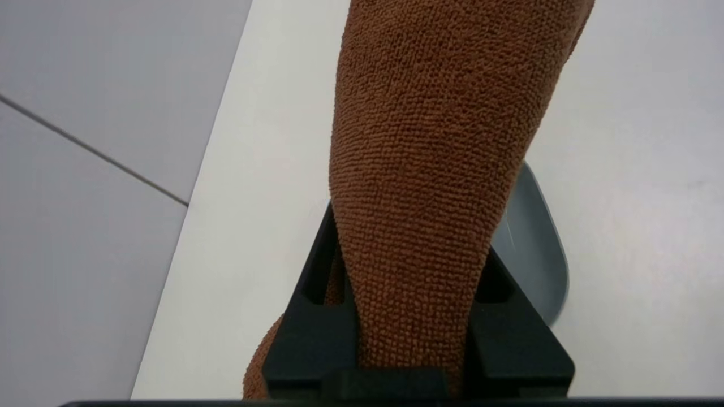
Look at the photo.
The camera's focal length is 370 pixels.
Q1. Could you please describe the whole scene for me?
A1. A brown, textured cloth is held between the dark jaws of a gripper and takes up much of the middle of the view. Behind it is a plain white surface with a grey, rounded object partly hidden by the cloth. On the left there is a light grey area crossed by a thin dark line.

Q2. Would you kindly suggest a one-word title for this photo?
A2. Grasp

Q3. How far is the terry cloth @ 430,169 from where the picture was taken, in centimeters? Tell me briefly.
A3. Relative to the camera, the terry cloth @ 430,169 sits at a depth of 6.9 cm.

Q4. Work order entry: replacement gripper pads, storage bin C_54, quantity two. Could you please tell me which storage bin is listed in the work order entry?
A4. Storage bin C_54.

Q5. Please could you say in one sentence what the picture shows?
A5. The picture shows a gripper with dark jaws holding a brown, textured cloth above a white surface, with a grey rounded object partly visible behind it.

